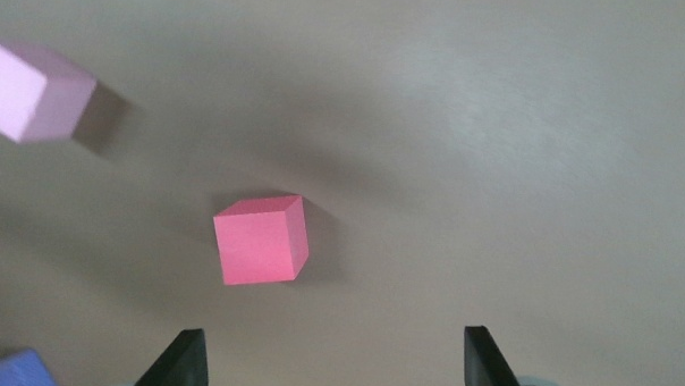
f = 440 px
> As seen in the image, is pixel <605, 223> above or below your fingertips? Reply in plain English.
Pixel <605, 223> appears above the fingertips in the image.
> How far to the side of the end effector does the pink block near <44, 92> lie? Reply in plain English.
246 millimetres left to line up with the pink block near <44, 92>.
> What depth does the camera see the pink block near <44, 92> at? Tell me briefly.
Depth: 350 millimetres.
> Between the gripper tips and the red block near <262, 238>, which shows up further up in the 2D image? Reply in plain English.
In the 2D image, the red block near <262, 238> appears further up.
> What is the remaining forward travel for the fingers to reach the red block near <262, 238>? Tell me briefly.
Roughly 183 millimetres.
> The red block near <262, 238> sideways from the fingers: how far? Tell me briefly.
69 millimetres left, more or less.
